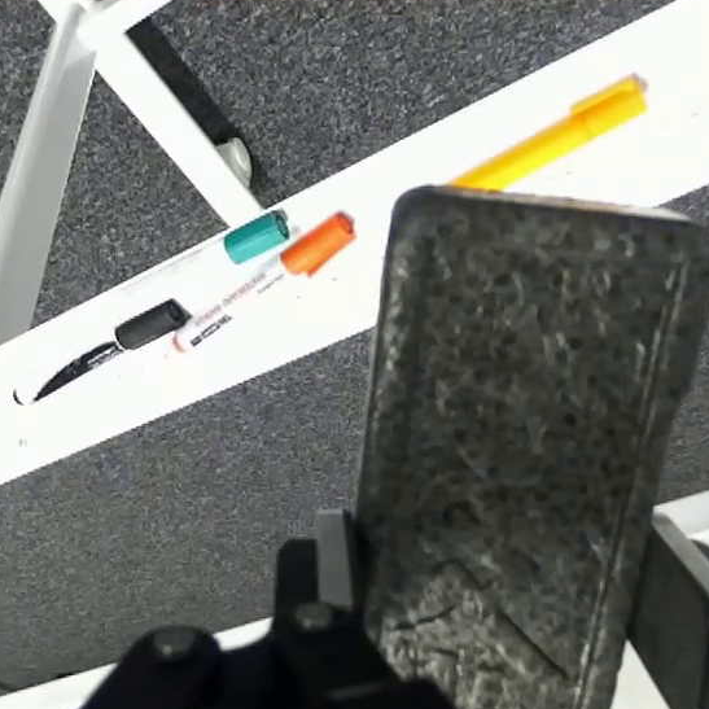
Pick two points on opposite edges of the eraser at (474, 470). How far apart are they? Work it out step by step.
Physical size: about 5.1 cm
Edges: (362, 454), (655, 498)
Size in pixels = sqrt((655 - 362)^2 + (498 - 454)^2) = 296 px
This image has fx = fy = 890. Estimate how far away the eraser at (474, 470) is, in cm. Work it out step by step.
Depth = focal length * physical size / size in pixels = 890 * 5.1 / 296 = 15.3 cm
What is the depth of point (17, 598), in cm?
249.2
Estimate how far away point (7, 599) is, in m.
2.492
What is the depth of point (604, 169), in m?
0.461
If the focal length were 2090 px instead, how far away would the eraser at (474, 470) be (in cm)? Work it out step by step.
Depth = focal length * physical size / size in pixels = 2090 * 5.1 / 296 = 36.0 cm
